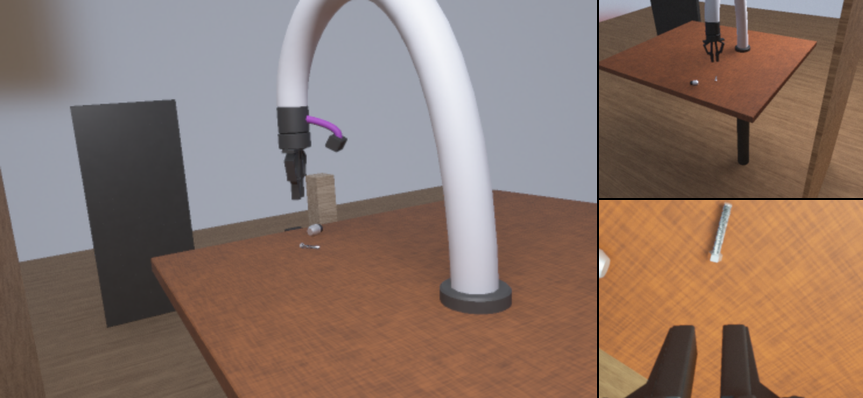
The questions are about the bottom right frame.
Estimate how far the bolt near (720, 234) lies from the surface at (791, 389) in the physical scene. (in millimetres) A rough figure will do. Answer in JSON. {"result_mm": 185}
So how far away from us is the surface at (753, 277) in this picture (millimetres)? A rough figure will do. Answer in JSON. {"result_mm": 217}
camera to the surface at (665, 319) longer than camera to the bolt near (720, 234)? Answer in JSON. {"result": true}
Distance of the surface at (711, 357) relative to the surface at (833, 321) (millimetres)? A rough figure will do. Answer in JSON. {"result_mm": 119}
